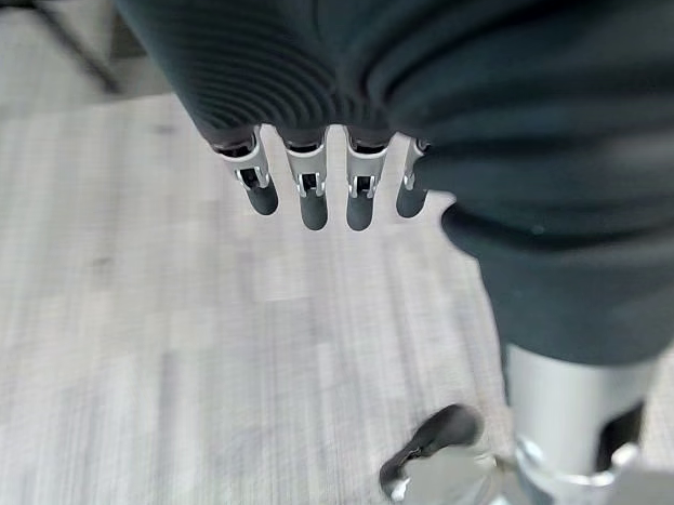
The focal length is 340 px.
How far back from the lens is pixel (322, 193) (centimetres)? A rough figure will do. About 17 centimetres
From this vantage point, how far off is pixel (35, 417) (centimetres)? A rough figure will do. About 54 centimetres
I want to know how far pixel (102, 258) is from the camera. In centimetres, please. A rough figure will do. About 65 centimetres
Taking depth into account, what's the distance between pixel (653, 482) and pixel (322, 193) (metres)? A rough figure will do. About 0.22 metres
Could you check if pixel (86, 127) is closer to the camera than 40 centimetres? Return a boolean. False
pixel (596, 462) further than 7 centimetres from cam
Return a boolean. True
